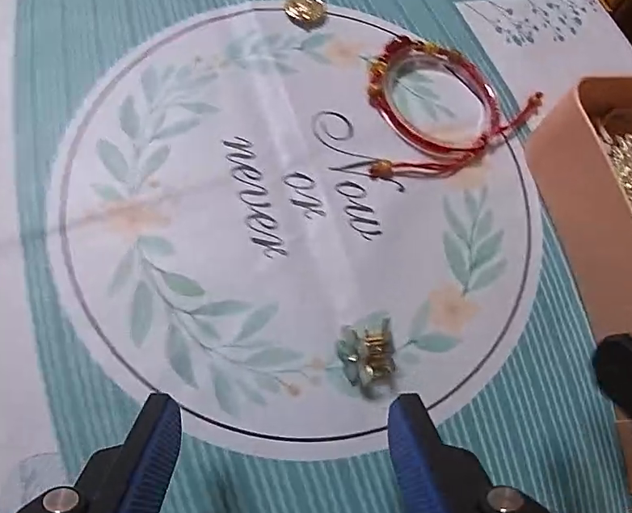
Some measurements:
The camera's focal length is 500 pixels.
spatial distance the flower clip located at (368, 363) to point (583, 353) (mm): 100
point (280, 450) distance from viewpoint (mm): 158
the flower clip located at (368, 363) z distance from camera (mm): 163
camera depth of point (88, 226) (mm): 173
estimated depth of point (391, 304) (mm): 181
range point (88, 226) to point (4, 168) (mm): 50
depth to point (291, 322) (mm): 173
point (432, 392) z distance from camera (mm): 173
